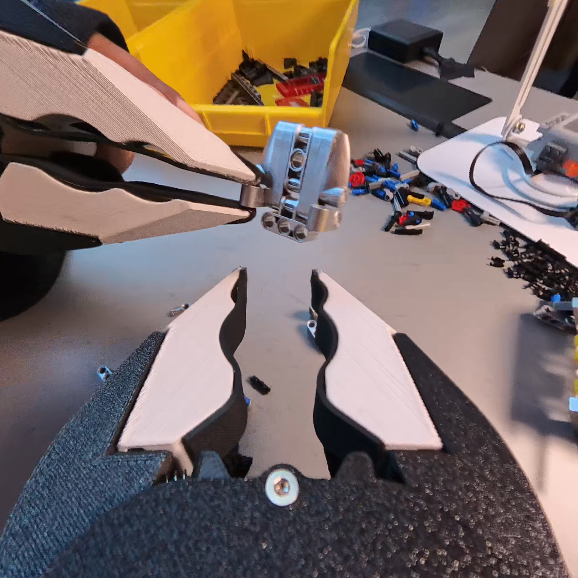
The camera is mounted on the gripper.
Estimate the distance between the camera and the point at 415,4. Use a full sentence.
In camera coordinates, the point at 415,4 has a depth of 292 centimetres.
Estimate the distance between the camera and the point at 449,410. Use a full sentence.
In camera coordinates, the point at 449,410 has a depth of 7 centimetres.
Estimate the distance between the camera and the point at 380,183. Use a full sentence.
In camera coordinates, the point at 380,183 has a depth of 30 centimetres.
Estimate the distance between the camera and the point at 83,307. Use a full sentence.
In camera coordinates, the point at 83,307 has a depth of 25 centimetres.
Estimate the distance between the camera and the point at 104,307. Use a full sentence.
In camera coordinates, the point at 104,307 has a depth of 25 centimetres.
